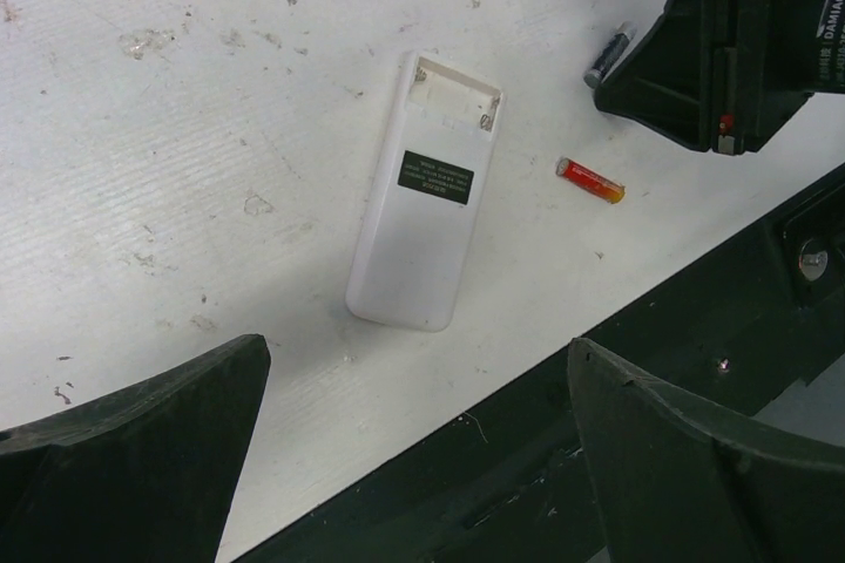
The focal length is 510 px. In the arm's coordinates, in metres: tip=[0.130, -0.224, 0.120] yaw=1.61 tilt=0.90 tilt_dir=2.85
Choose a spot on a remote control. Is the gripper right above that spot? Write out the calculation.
Remote control: at (423, 241)
Spot straight below the gripper: (344, 311)
Gap right in the image ≈ 0.036 m
Gap up in the image ≈ 0.035 m
Image right, in the arm's axes = (cos(yaw), sin(yaw)) = (cos(1.61), sin(1.61)) = (-0.039, 0.999)
Image up, in the arm's axes = (-sin(yaw), cos(yaw)) = (-0.999, -0.039)
Move = gap right · image right + gap up · image up = 0.036 · (-0.039, 0.999) + 0.035 · (-0.999, -0.039) = (-0.036, 0.035) m
New position = tip + move = (0.130, -0.224) + (-0.036, 0.035) = (0.094, -0.189) m
Length of the move = √((-0.036)² + 0.035²) = 0.050 m
Lined up (within 0.02 m)? 0.050 ≥ 0.02, so no
